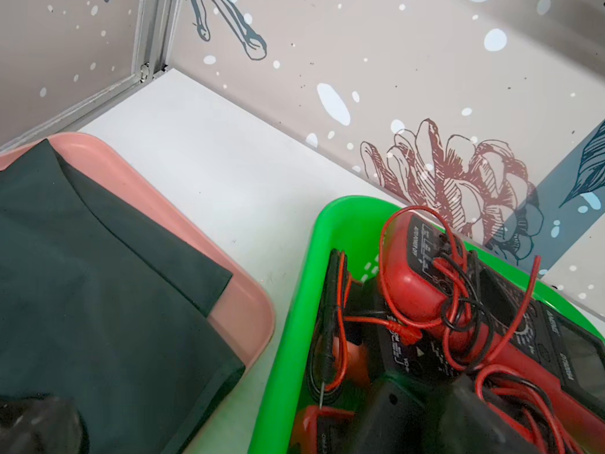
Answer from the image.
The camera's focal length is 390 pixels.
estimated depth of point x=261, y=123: 52.4 cm
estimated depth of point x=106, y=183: 34.9 cm
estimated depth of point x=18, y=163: 28.8 cm
